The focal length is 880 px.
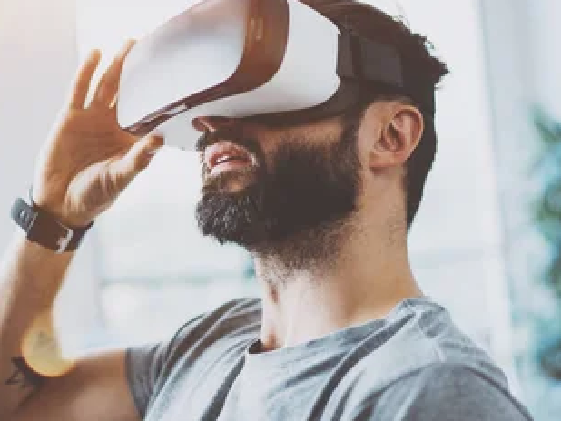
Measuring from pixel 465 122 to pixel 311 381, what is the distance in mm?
3638

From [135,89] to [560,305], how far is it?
328 cm

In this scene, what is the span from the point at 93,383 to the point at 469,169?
135 inches

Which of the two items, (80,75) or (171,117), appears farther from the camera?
(80,75)

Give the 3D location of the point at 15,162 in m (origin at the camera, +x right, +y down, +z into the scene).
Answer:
(-0.93, -0.17, 3.03)

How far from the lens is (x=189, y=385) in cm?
99

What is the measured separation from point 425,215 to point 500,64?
2.92 feet

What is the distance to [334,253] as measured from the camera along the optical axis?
37.1 inches

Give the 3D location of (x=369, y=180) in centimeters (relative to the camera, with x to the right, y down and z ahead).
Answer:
(10, -3, 96)

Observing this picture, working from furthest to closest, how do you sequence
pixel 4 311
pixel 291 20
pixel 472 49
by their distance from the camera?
pixel 472 49
pixel 4 311
pixel 291 20

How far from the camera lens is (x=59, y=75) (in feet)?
10.1

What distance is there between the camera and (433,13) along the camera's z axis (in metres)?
4.26

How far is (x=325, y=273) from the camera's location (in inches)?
37.2

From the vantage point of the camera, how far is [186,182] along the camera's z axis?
3.35 meters

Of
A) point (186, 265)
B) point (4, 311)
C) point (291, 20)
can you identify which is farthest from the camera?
point (186, 265)

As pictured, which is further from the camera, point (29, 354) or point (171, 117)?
point (29, 354)

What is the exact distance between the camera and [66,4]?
10.2ft

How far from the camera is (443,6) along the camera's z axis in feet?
14.0

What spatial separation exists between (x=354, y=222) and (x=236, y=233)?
127 millimetres

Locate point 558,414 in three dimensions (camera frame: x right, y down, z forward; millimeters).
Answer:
(915, 677, 2998)

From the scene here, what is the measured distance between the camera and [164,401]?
1.01 meters

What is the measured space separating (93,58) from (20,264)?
0.93 feet

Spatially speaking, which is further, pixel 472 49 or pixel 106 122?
pixel 472 49
